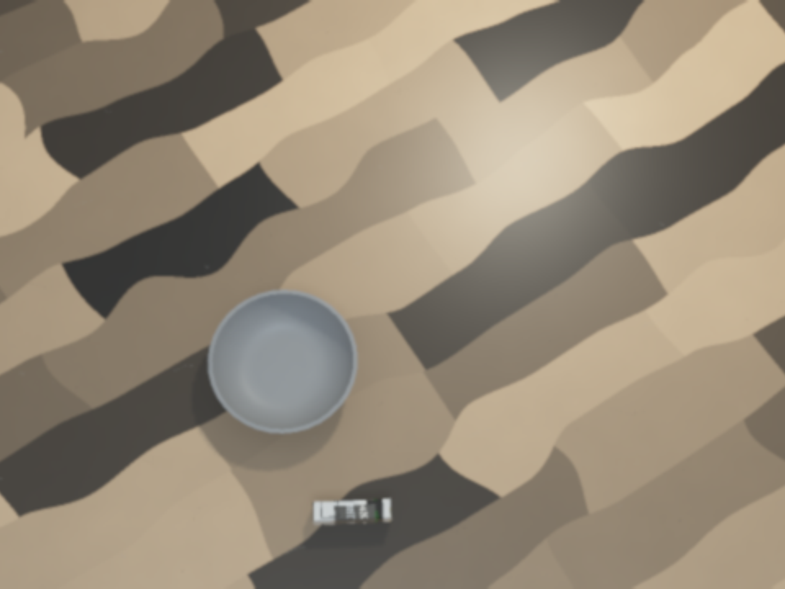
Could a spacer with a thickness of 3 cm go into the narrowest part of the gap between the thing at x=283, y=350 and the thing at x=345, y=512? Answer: yes
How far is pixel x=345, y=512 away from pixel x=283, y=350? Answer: approx. 13 cm
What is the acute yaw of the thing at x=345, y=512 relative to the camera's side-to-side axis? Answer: approx. 3 degrees
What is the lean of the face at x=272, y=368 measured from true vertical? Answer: approx. 90 degrees
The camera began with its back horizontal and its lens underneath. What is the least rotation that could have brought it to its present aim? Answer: approx. 20 degrees
